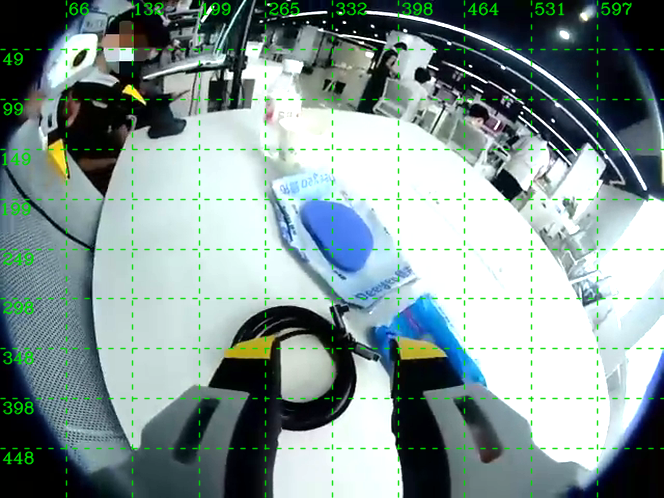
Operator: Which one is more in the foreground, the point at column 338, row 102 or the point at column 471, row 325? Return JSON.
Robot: {"estimate": "point at column 471, row 325"}
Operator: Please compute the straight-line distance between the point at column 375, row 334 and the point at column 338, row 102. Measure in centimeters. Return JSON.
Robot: {"estimate_cm": 449.2}
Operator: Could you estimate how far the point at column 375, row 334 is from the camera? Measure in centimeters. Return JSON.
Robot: {"estimate_cm": 20.3}
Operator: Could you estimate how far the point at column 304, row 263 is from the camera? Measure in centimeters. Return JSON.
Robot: {"estimate_cm": 24.2}
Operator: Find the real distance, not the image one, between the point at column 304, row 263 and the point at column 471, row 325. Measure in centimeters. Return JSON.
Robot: {"estimate_cm": 24.0}
